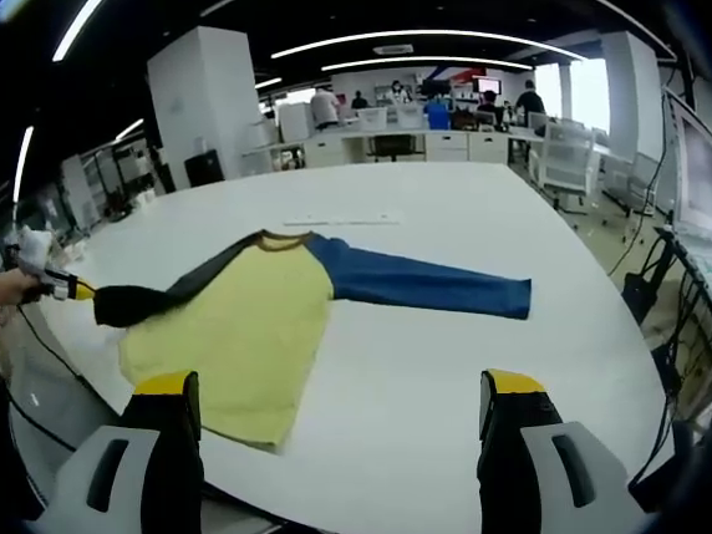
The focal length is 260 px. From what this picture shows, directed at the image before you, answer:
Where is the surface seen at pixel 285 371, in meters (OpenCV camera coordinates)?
(-0.082, 0.125, 0.289)

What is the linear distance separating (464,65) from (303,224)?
690.3cm

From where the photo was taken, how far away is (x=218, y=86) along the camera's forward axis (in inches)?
86.07

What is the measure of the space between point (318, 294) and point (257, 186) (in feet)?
2.74

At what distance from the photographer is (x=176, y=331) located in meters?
0.36

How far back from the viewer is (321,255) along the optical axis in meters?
0.49

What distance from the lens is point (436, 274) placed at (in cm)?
41.0

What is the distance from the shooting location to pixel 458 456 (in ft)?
0.60

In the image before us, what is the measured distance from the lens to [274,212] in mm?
737

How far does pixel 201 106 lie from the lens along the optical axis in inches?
85.92

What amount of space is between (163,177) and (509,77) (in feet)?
23.55

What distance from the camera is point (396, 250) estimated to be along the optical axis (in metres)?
0.49

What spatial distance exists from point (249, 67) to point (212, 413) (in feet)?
12.77

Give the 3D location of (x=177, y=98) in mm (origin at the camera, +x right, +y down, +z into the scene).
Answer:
(-2105, -2013, 2125)

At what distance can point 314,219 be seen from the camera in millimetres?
648

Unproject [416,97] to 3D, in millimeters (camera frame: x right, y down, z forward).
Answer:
(1471, -3923, 5124)

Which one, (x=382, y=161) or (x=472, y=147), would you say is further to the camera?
(x=382, y=161)

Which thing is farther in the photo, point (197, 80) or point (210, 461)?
point (197, 80)

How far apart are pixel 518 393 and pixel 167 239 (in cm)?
94.1

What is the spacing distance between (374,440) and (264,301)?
0.28 meters

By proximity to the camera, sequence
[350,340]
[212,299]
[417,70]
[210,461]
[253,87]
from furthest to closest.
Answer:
1. [417,70]
2. [253,87]
3. [212,299]
4. [350,340]
5. [210,461]

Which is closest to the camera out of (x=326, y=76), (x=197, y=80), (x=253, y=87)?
(x=197, y=80)

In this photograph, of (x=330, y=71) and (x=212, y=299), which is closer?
(x=212, y=299)
